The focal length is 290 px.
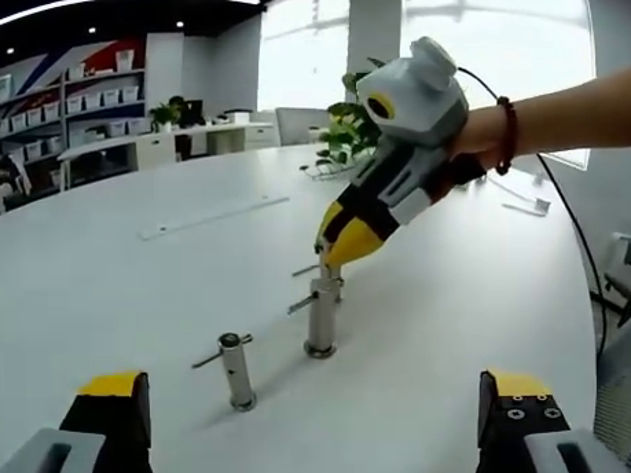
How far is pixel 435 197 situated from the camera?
0.22 m

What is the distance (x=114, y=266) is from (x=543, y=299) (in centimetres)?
56.3

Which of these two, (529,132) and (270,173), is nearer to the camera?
(529,132)

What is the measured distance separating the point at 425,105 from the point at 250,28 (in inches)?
207.16

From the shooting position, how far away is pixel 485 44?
5.598 ft

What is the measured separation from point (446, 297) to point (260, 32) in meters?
5.01

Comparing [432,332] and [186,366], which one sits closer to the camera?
[186,366]

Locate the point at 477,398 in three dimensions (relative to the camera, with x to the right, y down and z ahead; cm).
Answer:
(12.6, 12.2, 17.3)

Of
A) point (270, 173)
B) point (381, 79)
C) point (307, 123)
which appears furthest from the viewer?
point (307, 123)

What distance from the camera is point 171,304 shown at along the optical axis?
260 mm

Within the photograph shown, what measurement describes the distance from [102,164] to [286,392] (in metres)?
4.13

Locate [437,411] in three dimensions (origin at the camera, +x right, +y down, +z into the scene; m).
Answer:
(0.088, 0.123, 0.166)

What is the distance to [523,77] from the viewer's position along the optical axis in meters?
1.58

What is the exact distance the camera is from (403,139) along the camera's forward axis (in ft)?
0.78

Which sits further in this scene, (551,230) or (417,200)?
(551,230)

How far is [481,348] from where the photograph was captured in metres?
0.22

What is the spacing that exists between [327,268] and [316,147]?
3.769ft

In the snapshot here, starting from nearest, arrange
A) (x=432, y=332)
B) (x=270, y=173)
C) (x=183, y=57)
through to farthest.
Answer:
(x=432, y=332) < (x=270, y=173) < (x=183, y=57)

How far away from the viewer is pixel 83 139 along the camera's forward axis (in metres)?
3.52

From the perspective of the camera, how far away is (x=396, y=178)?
0.738ft

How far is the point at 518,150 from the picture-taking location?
0.676 feet

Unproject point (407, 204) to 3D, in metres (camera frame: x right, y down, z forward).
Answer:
(0.069, -0.025, 0.210)

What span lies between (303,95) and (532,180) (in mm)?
3107
